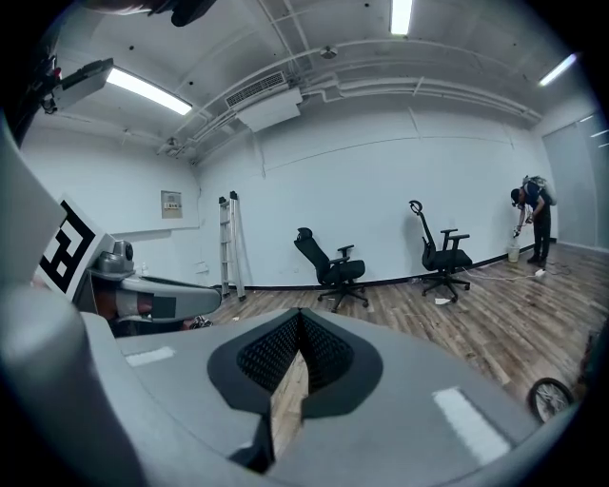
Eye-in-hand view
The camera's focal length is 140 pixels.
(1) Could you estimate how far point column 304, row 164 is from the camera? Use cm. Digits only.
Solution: 221.2
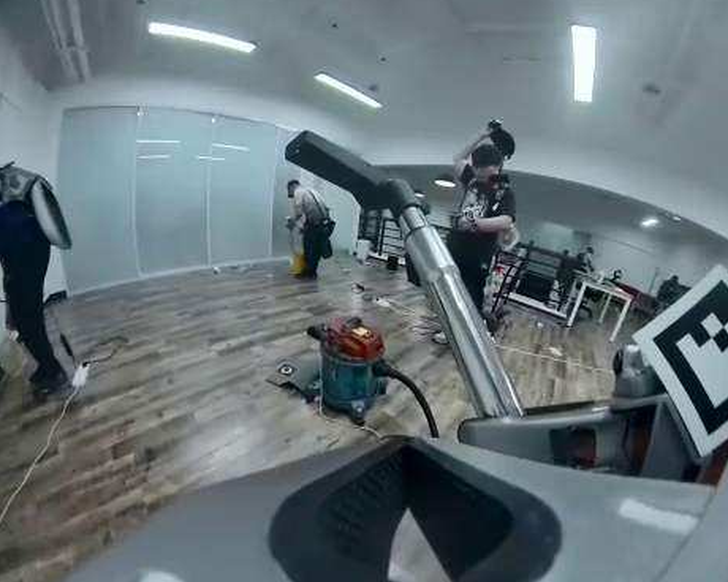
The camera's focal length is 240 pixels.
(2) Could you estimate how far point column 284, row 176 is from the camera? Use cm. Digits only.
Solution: 426.1
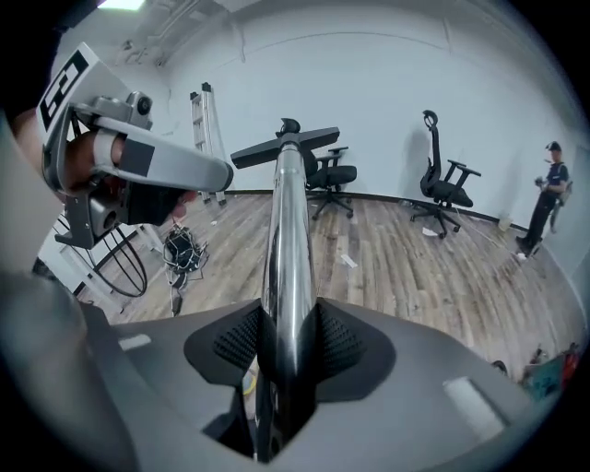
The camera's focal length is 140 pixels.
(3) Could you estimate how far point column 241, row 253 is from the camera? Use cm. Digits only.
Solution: 120.2
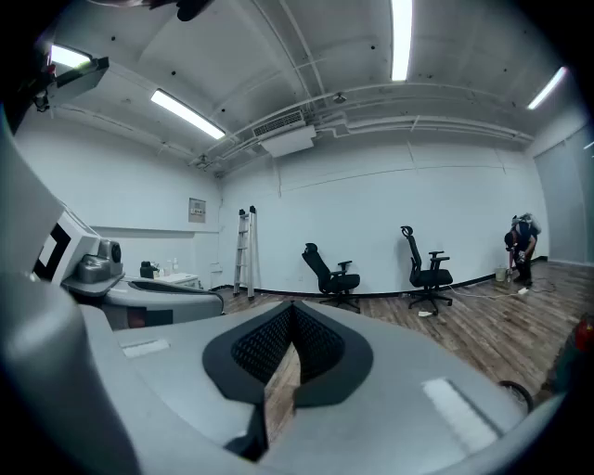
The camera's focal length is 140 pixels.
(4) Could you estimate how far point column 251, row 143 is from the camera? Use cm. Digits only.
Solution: 258.8
